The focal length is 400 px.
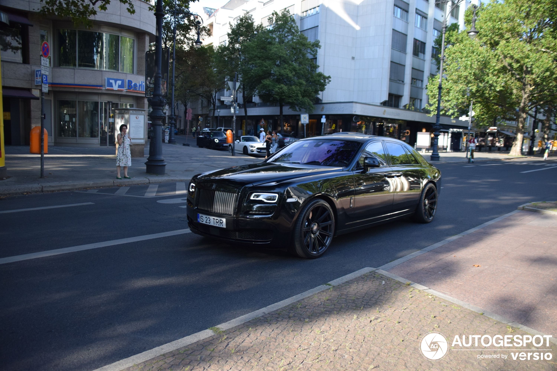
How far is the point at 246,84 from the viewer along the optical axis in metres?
49.2

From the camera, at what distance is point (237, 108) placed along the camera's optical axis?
3131 cm

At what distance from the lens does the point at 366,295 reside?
12.7 ft

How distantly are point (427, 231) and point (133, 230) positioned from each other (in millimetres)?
4885

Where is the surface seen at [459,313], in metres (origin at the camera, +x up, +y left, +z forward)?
(-1.13, -1.59, 3.55)

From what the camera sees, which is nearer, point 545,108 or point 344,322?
point 344,322

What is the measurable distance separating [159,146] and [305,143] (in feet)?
26.3

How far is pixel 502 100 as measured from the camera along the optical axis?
41312 millimetres

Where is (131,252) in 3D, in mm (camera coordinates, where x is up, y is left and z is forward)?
(-870, 1894, 5219)

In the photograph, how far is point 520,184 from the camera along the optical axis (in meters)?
15.2

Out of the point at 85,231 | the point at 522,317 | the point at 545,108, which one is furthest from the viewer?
the point at 545,108

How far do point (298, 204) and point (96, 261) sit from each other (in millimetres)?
2515

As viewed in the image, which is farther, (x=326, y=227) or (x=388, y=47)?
(x=388, y=47)

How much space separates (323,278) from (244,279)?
86 cm

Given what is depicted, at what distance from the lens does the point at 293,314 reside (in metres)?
3.43

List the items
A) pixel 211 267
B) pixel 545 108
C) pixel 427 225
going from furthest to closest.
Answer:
pixel 545 108
pixel 427 225
pixel 211 267

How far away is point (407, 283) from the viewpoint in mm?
4188

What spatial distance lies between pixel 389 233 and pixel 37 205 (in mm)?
6979

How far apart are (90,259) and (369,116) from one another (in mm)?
46694

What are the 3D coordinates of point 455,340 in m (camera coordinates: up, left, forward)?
(-1.20, -1.36, 3.11)

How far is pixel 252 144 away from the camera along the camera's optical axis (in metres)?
28.6

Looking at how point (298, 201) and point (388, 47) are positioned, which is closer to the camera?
point (298, 201)

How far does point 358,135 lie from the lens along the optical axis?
6.90 meters
